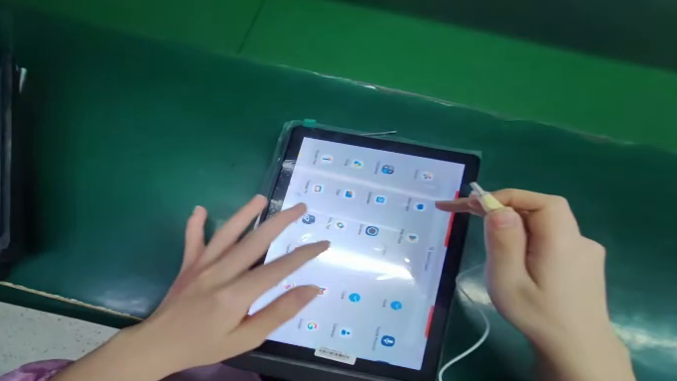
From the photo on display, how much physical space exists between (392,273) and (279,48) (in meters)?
0.315

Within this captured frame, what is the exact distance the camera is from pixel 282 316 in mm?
168

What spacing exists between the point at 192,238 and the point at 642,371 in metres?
0.417

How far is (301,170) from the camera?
0.880ft

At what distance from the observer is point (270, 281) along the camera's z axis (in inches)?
6.84

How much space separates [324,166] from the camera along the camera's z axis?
0.275 m

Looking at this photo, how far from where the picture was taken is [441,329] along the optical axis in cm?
25.6

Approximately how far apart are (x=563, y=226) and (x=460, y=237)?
0.078 meters

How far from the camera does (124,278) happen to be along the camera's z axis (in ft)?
0.729

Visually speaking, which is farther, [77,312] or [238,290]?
[77,312]

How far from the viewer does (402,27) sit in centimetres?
41.2

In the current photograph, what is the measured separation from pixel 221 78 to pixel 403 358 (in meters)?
0.360

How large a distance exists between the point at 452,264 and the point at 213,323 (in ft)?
0.649

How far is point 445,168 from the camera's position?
305 millimetres

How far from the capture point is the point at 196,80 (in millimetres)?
301

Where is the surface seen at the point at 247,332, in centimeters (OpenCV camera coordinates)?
(-5.0, 10.9, 16.3)

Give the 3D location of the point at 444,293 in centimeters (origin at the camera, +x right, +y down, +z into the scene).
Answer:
(7.8, 10.8, 26.7)

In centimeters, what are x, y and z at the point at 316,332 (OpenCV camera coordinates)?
(-1.6, 14.4, 22.9)

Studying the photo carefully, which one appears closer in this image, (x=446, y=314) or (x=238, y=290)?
(x=238, y=290)

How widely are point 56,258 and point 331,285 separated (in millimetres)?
243
